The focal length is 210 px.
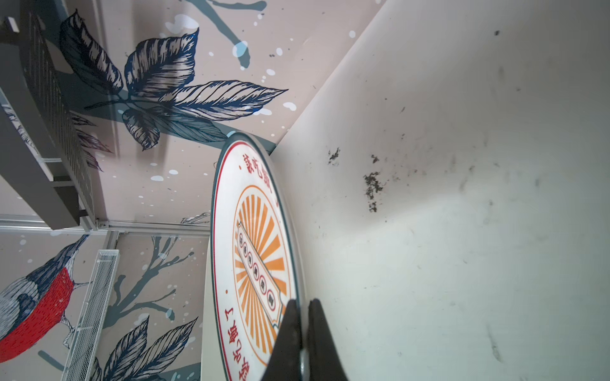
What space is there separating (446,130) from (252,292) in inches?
8.52

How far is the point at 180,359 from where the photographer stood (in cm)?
76.0

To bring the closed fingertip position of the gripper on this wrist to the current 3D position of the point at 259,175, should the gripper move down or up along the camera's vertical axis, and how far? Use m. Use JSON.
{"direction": "up", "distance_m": 0.058}

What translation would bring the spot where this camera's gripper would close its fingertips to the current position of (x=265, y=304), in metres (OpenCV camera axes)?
(-0.024, 0.021, 0.045)

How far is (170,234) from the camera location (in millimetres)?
895

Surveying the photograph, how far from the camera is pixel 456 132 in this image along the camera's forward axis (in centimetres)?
19.4

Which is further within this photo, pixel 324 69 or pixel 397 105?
pixel 324 69

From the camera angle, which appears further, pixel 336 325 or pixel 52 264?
pixel 52 264

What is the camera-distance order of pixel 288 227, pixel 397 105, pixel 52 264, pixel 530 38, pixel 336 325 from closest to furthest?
pixel 288 227 < pixel 530 38 < pixel 397 105 < pixel 336 325 < pixel 52 264

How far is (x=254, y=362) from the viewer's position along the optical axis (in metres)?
0.152

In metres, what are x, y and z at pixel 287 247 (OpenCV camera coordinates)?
(-0.007, 0.024, 0.094)

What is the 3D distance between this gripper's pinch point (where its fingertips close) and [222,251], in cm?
14.0

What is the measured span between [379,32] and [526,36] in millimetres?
170

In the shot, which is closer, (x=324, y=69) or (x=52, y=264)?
(x=324, y=69)

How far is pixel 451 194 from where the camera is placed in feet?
0.623

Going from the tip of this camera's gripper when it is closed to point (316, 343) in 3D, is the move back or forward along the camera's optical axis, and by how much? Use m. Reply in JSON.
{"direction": "back", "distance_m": 0.026}

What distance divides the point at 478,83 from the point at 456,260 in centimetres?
14.3

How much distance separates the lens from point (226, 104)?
1.408 feet

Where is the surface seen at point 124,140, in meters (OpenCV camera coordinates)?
(-0.404, -0.099, 0.481)

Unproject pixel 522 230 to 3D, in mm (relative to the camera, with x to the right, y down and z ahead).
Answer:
(153, 28, 150)

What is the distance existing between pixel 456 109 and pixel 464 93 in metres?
0.013

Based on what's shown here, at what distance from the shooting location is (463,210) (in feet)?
0.595

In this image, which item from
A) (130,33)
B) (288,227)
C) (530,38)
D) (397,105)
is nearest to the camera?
(288,227)

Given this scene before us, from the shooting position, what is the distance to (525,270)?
14.6 centimetres

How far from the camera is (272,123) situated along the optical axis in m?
0.480

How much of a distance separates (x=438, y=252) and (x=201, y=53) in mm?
410

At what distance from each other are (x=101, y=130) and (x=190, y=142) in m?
0.169
